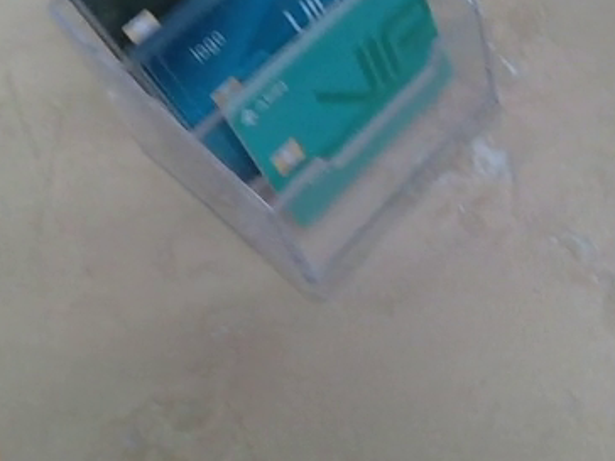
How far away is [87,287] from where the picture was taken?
0.784 ft

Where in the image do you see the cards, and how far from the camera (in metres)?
[264,80], 0.202 metres

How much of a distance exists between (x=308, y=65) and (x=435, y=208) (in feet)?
0.234

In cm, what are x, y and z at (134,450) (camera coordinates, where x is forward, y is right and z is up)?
(21.5, -5.6, -7.0)

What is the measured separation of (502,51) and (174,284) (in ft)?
0.521

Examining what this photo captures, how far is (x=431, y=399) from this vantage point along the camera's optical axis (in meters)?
0.214

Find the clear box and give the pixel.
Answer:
(350, 223)

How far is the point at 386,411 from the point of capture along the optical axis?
0.700 feet

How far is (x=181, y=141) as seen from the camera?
0.206 metres

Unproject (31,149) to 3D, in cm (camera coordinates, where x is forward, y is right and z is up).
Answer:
(26.5, -11.2, 3.3)

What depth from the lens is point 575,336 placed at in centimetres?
21.7

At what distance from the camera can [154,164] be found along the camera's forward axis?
257 millimetres

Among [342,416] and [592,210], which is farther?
[592,210]

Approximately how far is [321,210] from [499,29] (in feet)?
0.365

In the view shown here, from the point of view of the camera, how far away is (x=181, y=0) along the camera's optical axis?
219 millimetres

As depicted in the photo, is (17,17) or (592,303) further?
(17,17)

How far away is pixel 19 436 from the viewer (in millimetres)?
220

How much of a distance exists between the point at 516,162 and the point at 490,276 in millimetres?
46

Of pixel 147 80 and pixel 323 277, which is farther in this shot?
pixel 323 277
